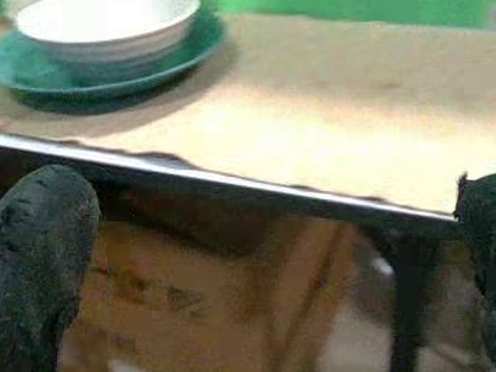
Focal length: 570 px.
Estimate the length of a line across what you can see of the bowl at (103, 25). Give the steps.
Physical size ≈ 13.3 cm
Opposite edges: (24, 35), (195, 14)
Size in the image = √((195 - 24)² + (35 - 14)²) = 172 px
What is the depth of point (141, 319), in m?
0.70
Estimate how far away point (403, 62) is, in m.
0.50
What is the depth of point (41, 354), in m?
0.07
